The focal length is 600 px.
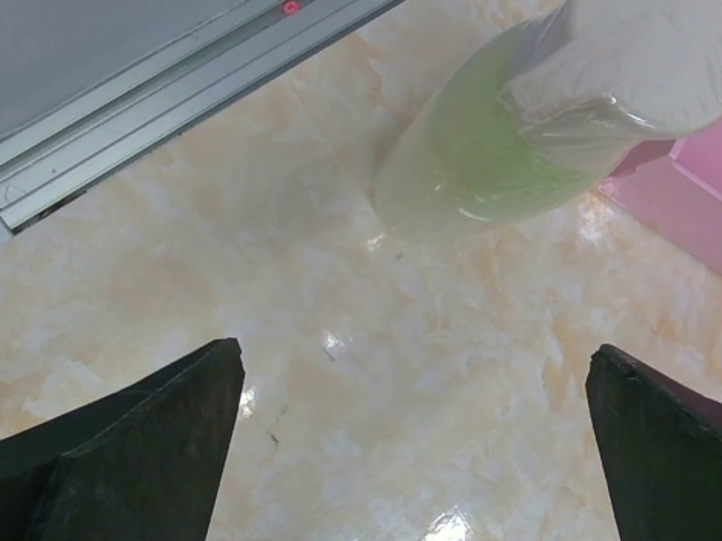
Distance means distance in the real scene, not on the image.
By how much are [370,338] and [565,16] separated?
19.8 centimetres

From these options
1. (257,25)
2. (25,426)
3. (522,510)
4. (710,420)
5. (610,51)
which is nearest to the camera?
(710,420)

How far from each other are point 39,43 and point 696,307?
1.166 ft

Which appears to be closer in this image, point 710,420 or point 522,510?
point 710,420

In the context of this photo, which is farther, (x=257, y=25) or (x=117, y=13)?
(x=257, y=25)

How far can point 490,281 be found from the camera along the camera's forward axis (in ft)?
1.022

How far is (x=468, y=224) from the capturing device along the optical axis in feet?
0.762

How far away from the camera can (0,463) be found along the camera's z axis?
7.8 cm

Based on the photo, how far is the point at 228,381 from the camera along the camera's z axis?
0.143 meters

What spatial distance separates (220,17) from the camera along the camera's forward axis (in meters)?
0.331

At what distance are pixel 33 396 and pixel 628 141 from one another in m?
0.269

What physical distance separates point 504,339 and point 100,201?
0.209m

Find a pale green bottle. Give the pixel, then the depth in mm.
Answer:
(553,113), 129 mm

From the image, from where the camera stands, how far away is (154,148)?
1.001ft

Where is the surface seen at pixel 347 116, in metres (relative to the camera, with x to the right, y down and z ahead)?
(-0.007, -0.077, 0.305)

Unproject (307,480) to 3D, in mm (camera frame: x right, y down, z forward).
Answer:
(-26, 103, 295)

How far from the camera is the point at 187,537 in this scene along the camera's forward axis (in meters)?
0.118

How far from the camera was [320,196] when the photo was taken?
30.2 cm
